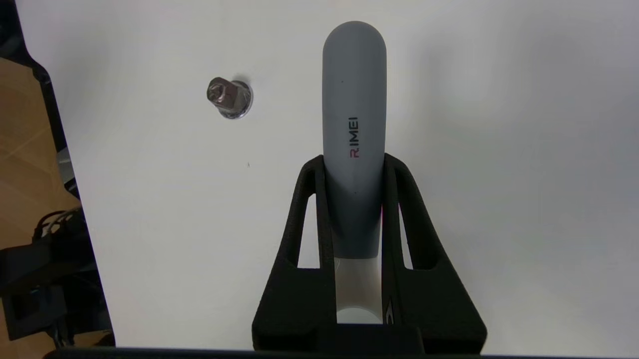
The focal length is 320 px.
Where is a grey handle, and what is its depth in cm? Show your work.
Pixel: (353, 65)
Edges: (354, 21), (354, 258)
Size in pixels = 258 - 21 = 237 px
True size: about 9.7 cm
Depth = focal length * true size / size in pixels = 320 * 9.7 / 237 = 13.1 cm
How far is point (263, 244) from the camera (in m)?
0.32
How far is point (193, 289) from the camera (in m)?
0.33
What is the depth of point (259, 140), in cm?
33.5
